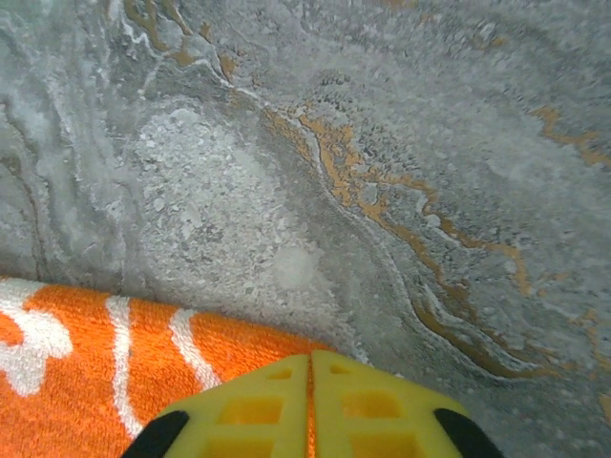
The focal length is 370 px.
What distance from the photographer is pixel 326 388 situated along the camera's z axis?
72 millimetres

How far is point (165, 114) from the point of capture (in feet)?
0.372

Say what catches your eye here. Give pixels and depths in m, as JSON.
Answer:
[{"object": "orange towel", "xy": [86, 371], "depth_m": 0.122}]

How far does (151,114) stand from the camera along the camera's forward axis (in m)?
0.115

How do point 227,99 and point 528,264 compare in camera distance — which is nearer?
point 528,264

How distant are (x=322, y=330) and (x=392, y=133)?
0.055 m

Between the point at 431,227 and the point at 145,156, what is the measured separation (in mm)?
88

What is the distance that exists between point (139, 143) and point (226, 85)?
34 millimetres

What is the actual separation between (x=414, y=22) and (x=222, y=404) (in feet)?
0.313

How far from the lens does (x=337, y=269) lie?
0.326ft

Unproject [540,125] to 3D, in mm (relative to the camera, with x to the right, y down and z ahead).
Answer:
(53, -23, 83)

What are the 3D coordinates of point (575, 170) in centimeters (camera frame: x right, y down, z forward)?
(5.9, -1.3, 8.2)

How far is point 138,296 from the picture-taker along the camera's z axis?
0.120m

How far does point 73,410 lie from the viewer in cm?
12.5

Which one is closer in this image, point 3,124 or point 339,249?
point 339,249

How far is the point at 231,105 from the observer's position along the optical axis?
107mm

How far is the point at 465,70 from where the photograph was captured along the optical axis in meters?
0.088

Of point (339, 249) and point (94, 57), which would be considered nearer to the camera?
point (339, 249)
